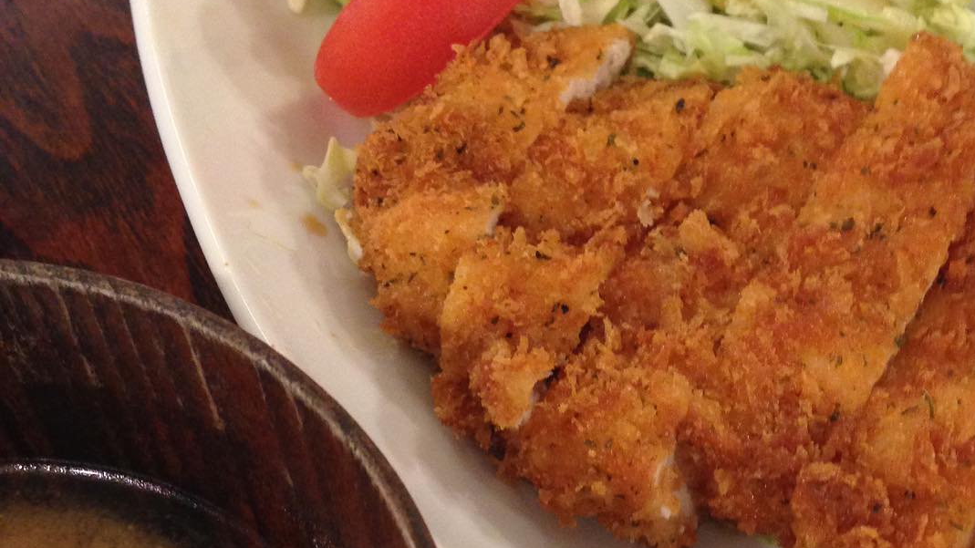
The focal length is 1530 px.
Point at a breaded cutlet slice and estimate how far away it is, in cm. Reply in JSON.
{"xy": [841, 285], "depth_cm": 27.4}
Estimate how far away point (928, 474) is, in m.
0.262
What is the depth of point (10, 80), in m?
0.309
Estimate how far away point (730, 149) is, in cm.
29.7
